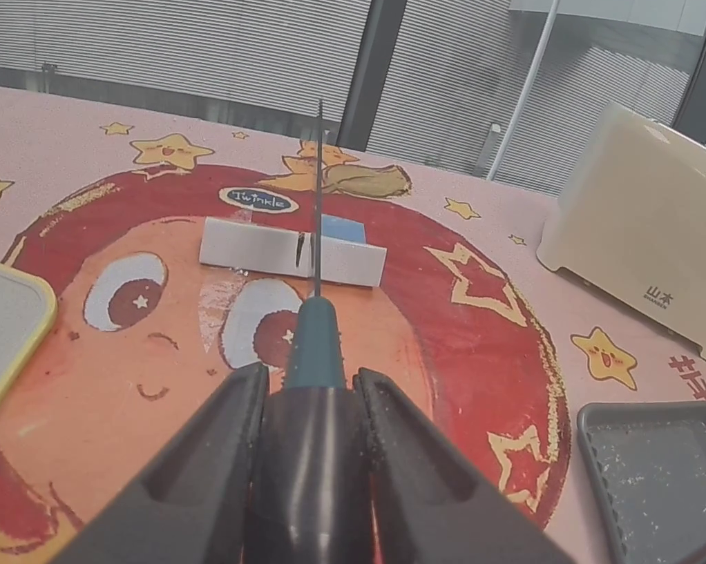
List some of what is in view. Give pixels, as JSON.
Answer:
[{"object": "dark tray", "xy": [665, 487]}]

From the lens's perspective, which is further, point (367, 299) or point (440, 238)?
point (440, 238)

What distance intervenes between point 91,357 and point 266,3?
3.599ft

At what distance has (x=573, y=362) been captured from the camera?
239mm

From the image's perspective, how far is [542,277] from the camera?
1.034 feet

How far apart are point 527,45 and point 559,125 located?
0.338 m

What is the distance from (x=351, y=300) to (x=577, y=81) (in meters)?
1.325

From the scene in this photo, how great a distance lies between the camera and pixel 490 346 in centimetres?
23.4

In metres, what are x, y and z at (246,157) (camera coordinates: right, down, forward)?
(-0.110, -0.127, 0.345)

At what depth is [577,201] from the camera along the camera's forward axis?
0.289 metres

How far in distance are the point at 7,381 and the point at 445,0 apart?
3.891ft

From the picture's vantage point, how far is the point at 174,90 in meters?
0.975

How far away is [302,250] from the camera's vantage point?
0.732 ft

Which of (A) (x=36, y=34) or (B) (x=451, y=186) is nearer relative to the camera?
(B) (x=451, y=186)

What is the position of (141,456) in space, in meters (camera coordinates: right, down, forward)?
(-0.081, 0.075, 0.128)

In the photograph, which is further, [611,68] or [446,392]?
[611,68]

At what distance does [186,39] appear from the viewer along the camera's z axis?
0.871 m

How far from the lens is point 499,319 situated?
0.842 feet
